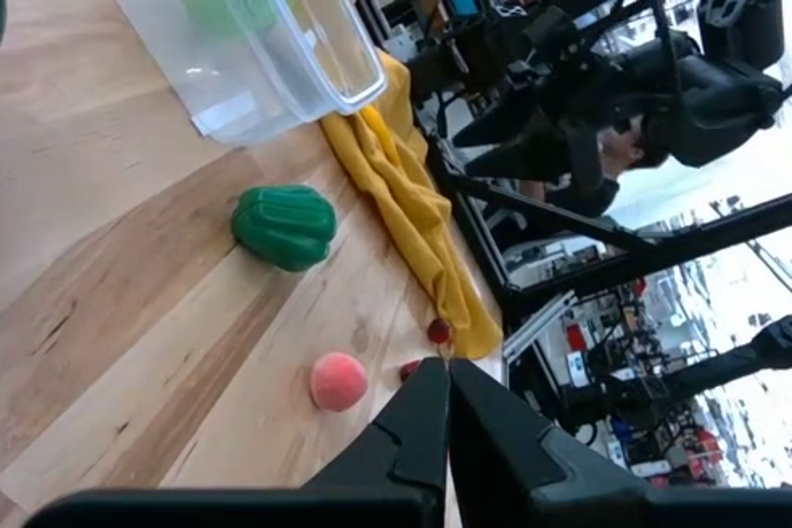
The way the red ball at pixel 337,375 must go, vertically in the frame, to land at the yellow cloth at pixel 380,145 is up.
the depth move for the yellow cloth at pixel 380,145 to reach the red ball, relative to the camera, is closer
